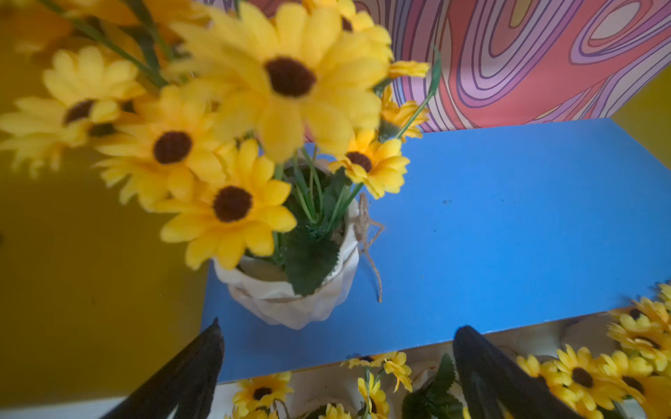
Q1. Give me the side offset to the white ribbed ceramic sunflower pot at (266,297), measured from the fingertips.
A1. Best guess: 33 mm to the left.

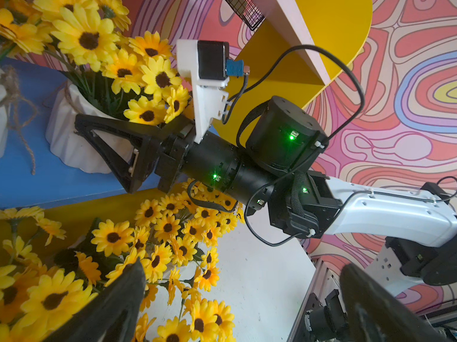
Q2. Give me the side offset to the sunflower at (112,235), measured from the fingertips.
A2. Best guess: 135 mm to the left.

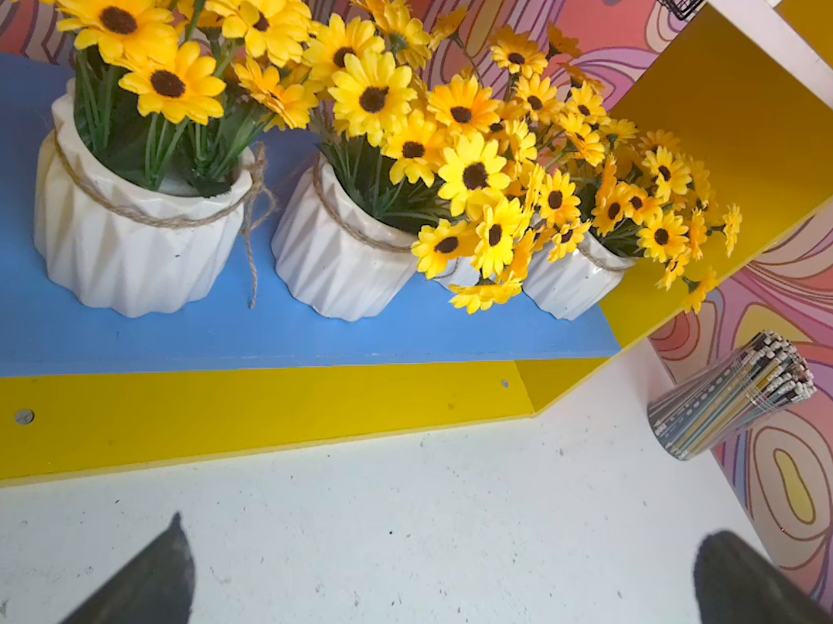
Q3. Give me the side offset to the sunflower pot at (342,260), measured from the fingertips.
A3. Best guess: 56 mm to the left.

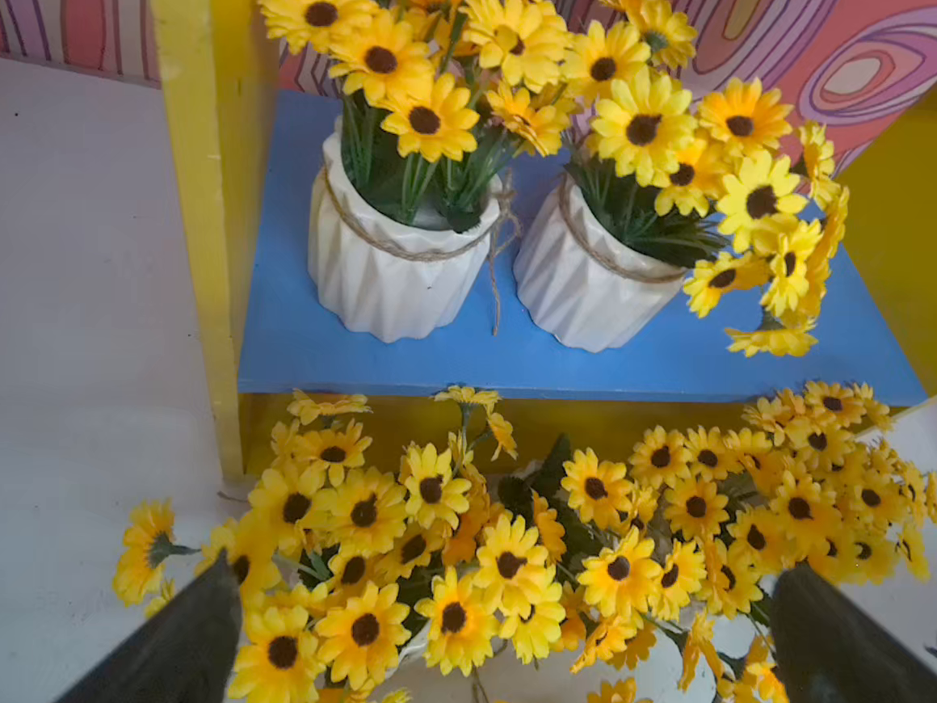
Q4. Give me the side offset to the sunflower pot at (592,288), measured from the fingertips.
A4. Best guess: 48 mm to the right.

